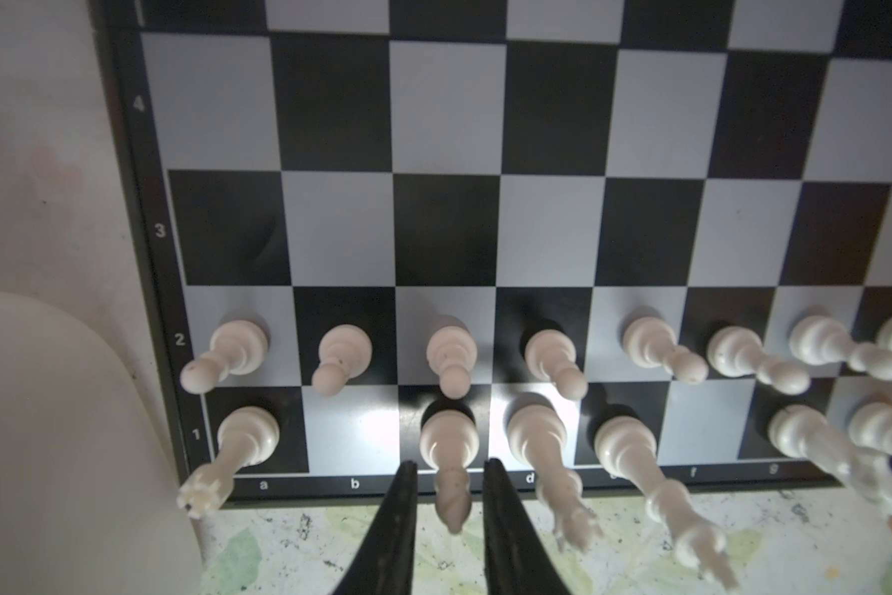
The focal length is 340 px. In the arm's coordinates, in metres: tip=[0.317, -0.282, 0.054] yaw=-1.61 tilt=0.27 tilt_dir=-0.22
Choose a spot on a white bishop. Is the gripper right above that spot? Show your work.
White bishop: at (447, 441)
Where the gripper would land: (449, 485)
Gap right in the image ≈ 0.000 m
Gap up in the image ≈ 0.003 m
Image right, in the arm's axes = (cos(yaw), sin(yaw)) = (cos(-1.61), sin(-1.61)) = (-0.039, -0.999)
Image up, in the arm's axes = (-sin(yaw), cos(yaw)) = (0.999, -0.039)
Move = gap right × image right + gap up × image up = 0.000 × (-0.039, -0.999) + 0.003 × (0.999, -0.039) = (0.003, 0.000) m
New position = tip + move = (0.317, -0.282) + (0.003, 0.000) = (0.320, -0.282) m
Length of the move = √(0.003² + 0.000²) = 0.003 m
Lined up (within 0.02 m)? 0.003 < 0.02, so yes
